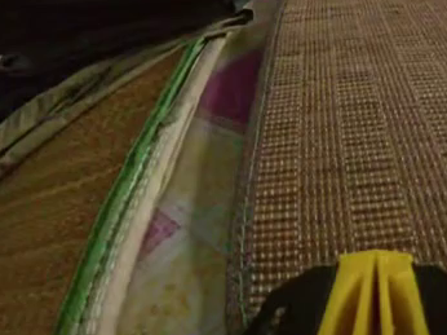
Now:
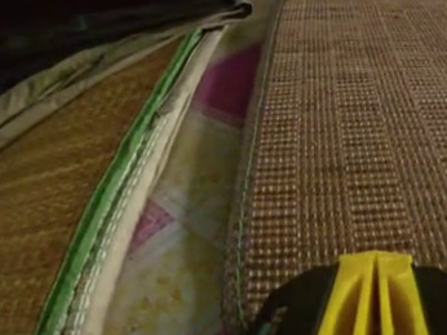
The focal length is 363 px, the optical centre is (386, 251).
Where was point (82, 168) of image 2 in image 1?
[91, 181]
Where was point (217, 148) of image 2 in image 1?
[222, 154]
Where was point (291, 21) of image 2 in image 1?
[292, 23]
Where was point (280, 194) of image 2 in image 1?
[282, 197]
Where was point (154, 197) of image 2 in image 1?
[161, 206]
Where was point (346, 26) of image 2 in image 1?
[347, 25]
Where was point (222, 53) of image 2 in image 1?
[226, 60]
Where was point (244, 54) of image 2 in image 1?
[247, 60]
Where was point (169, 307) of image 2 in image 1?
[177, 312]
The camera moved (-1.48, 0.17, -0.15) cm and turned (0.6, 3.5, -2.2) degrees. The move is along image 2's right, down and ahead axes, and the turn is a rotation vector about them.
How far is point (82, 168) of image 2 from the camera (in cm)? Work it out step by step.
Match in image 1: (91, 181)
Lens distortion: too large to triangulate
Estimated depth ≈ 26.8 cm
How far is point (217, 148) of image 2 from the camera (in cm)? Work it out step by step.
Match in image 1: (222, 154)
Lens distortion: too large to triangulate
Estimated depth ≈ 32.2 cm
